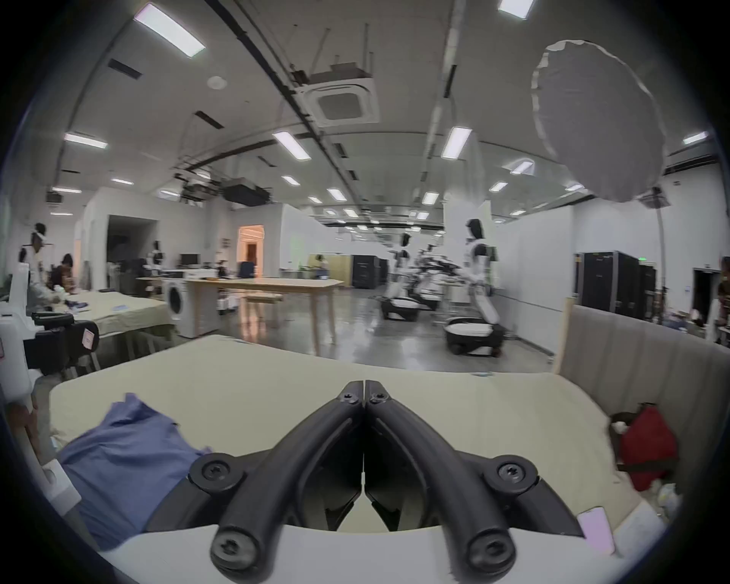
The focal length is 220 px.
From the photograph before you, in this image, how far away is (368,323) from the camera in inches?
141.71

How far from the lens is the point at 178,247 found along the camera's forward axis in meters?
5.275

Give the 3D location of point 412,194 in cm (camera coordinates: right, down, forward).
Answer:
(202.0, -416.2, 843.7)

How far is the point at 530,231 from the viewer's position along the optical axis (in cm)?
229.7

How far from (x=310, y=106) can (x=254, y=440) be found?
3.634 meters

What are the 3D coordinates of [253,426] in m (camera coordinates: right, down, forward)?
(-0.313, 0.377, 0.477)

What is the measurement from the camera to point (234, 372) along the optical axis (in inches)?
30.24

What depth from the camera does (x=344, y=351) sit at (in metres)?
2.326

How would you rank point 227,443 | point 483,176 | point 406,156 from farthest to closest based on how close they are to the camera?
point 406,156, point 483,176, point 227,443

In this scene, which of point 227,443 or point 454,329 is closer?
point 227,443

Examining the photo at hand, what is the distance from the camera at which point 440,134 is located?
16.467 ft

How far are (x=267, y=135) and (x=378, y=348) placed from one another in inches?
253.66

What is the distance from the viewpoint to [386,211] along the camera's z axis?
8.409m

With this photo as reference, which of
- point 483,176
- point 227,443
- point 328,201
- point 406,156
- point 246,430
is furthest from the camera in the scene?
point 328,201

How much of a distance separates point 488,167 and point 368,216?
5.075m

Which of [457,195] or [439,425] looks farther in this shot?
[457,195]

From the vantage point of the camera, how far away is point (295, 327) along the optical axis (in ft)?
10.421

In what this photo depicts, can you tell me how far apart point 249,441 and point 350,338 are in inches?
95.22

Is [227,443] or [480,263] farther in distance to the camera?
[480,263]

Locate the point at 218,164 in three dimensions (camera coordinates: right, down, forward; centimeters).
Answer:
(-514.9, -450.0, 556.4)

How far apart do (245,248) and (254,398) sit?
8002mm

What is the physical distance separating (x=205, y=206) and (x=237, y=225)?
154.2 cm

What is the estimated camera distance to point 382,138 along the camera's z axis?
570.9 cm
